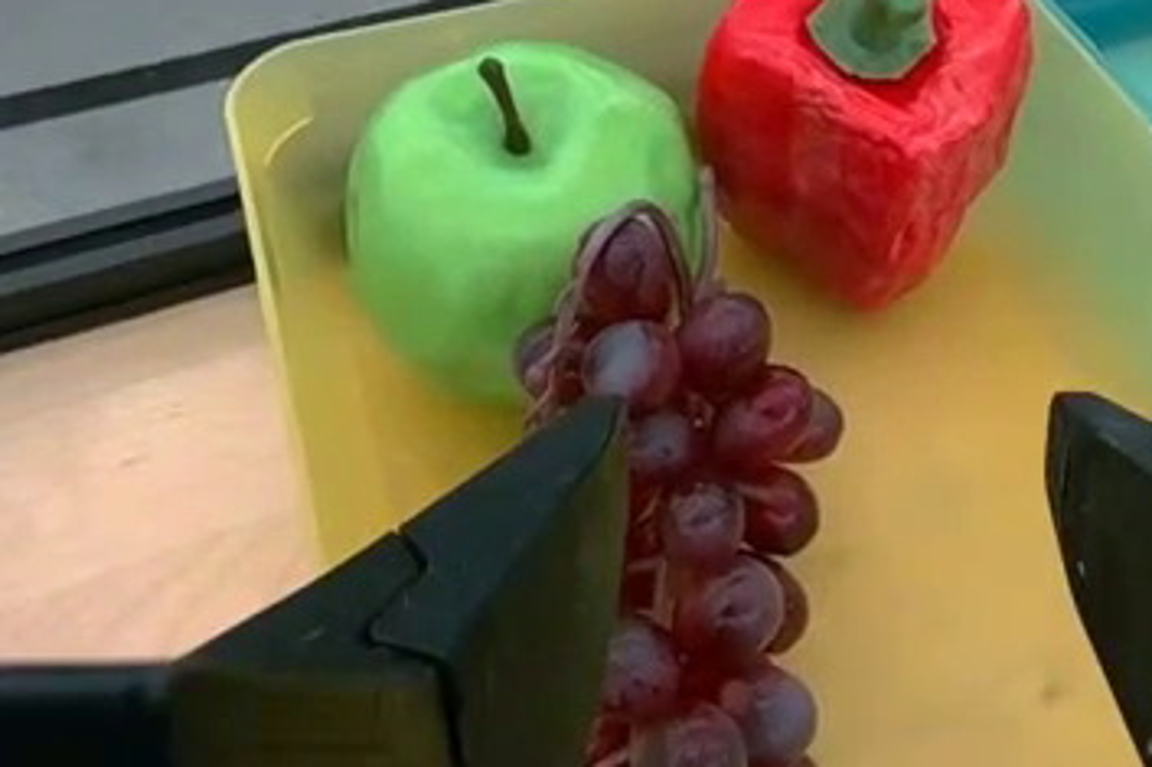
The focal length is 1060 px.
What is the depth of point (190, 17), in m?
1.550
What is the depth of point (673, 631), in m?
0.165
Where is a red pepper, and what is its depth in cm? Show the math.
Position in the image: (866, 66)
Endpoints: (730, 13), (988, 179)
Apparent size = √((988 − 730)² + (179 − 13)²) = 307 px
Physical size ≈ 6.8 cm
Depth = focal length × physical size ÷ apparent size = 1060 × 6.8 ÷ 307 = 23.5 cm
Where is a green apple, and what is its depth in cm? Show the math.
Position in the image: (523, 138)
Endpoints: (377, 320), (639, 79)
Apparent size = √((639 − 377)² + (320 − 79)²) = 356 px
Physical size ≈ 7.1 cm
Depth = focal length × physical size ÷ apparent size = 1060 × 7.1 ÷ 356 = 21.1 cm
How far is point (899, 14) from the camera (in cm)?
22.8
